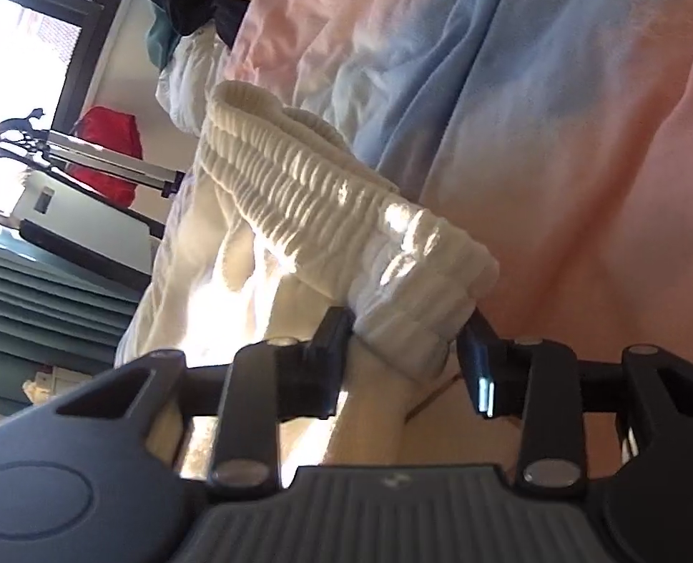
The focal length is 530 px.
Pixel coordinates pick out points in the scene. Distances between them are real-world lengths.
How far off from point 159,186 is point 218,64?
0.454 meters

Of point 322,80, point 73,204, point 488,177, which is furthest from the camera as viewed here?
point 73,204

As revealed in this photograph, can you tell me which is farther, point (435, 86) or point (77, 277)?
point (77, 277)

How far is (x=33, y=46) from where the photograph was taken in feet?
4.683

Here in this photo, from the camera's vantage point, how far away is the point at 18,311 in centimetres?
166.7

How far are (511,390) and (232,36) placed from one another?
42.58 inches

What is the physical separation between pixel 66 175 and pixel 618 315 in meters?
1.502

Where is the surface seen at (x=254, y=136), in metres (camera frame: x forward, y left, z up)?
(0.198, 0.036, 0.055)

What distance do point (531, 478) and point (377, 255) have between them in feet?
0.298

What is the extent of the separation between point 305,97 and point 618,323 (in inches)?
13.61

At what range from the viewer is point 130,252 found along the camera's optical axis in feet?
3.658

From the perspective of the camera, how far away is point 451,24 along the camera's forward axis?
0.873 ft

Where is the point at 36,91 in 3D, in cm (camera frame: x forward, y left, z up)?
(150.8, 107.3, 58.8)

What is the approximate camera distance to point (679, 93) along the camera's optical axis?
5.83 inches

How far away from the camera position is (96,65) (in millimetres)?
1432

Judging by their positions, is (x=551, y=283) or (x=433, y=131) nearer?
(x=551, y=283)

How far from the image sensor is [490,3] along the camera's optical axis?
24.0 centimetres

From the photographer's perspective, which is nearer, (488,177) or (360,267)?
(360,267)

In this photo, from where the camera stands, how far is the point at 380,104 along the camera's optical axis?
322mm

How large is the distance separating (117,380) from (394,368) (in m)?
0.071

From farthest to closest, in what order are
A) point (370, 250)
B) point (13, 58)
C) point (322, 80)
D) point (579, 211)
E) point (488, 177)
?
1. point (13, 58)
2. point (322, 80)
3. point (488, 177)
4. point (579, 211)
5. point (370, 250)

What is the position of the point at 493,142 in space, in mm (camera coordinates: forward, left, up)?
(219, -64, 60)

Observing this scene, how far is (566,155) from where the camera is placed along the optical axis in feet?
0.602
